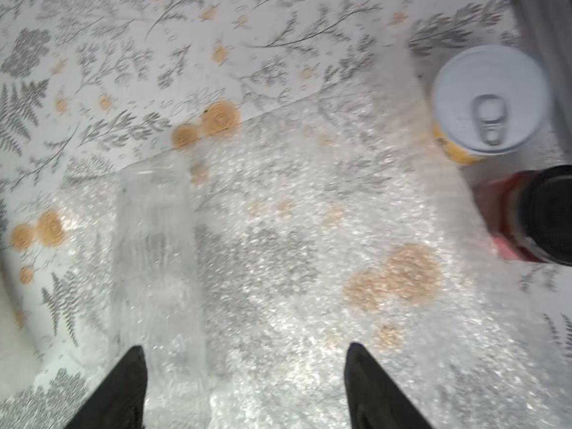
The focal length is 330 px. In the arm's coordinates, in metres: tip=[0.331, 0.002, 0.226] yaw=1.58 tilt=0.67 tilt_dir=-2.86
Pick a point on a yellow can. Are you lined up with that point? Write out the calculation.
Yellow can: pixel (489, 105)
Where the gripper would land if lowered straight down: (291, 278)
Error right in the image ≈ 0.145 m
Error up in the image ≈ 0.122 m
Image right, in the arm's axes = (cos(yaw), sin(yaw)) = (cos(1.58), sin(1.58)) = (-0.009, 1.000)
Image up, in the arm's axes = (-sin(yaw), cos(yaw)) = (-1.000, -0.009)
Move = error right × image right + error up × image up = 0.145 × (-0.009, 1.000) + 0.122 × (-1.000, -0.009) = (-0.123, 0.144) m
New position = tip + move = (0.331, 0.002) + (-0.123, 0.144) = (0.208, 0.146) m
Length of the move = √((-0.123)² + 0.144²) = 0.189 m
Lined up (within 0.02 m)? 0.189 ≥ 0.02, so no
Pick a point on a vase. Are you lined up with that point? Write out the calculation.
Vase: pixel (159, 286)
Where the gripper would land if lowered straight down: (291, 278)
Error right in the image ≈ -0.131 m
Error up in the image ≈ -0.012 m
Image right, in the arm's axes = (cos(yaw), sin(yaw)) = (cos(1.58), sin(1.58)) = (-0.009, 1.000)
Image up, in the arm's axes = (-sin(yaw), cos(yaw)) = (-1.000, -0.009)
Move = error right × image right + error up × image up = -0.131 × (-0.009, 1.000) + (-0.012) × (-1.000, -0.009) = (0.013, -0.131) m
New position = tip + move = (0.331, 0.002) + (0.013, -0.131) = (0.344, -0.129) m
Length of the move = √(0.013² + (-0.131)²) = 0.132 m
Lined up (within 0.02 m)? 0.132 ≥ 0.02, so no
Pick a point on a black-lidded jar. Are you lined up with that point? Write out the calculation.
Black-lidded jar: pixel (559, 215)
Where the gripper would land if lowered straight down: (291, 278)
Error right in the image ≈ 0.164 m
Error up in the image ≈ 0.048 m
Image right, in the arm's axes = (cos(yaw), sin(yaw)) = (cos(1.58), sin(1.58)) = (-0.009, 1.000)
Image up, in the arm's axes = (-sin(yaw), cos(yaw)) = (-1.000, -0.009)
Move = error right × image right + error up × image up = 0.164 × (-0.009, 1.000) + 0.048 × (-1.000, -0.009) = (-0.049, 0.164) m
New position = tip + move = (0.331, 0.002) + (-0.049, 0.164) = (0.282, 0.166) m
Length of the move = √((-0.049)² + 0.164²) = 0.171 m
Lined up (within 0.02 m)? 0.171 ≥ 0.02, so no
